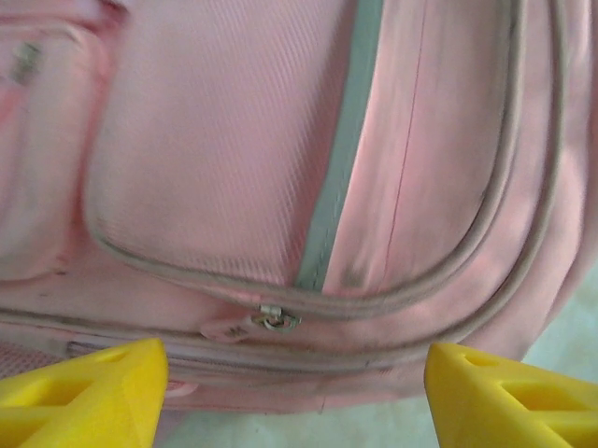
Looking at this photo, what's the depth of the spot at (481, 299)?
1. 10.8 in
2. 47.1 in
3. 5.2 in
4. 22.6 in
3

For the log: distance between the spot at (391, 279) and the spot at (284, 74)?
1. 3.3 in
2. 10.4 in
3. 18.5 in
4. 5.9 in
1

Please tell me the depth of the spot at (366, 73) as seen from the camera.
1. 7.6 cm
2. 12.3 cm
2

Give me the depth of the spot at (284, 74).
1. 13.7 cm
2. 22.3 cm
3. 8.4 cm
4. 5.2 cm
1

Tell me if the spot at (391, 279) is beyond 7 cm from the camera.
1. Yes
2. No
1

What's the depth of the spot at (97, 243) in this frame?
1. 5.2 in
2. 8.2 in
1

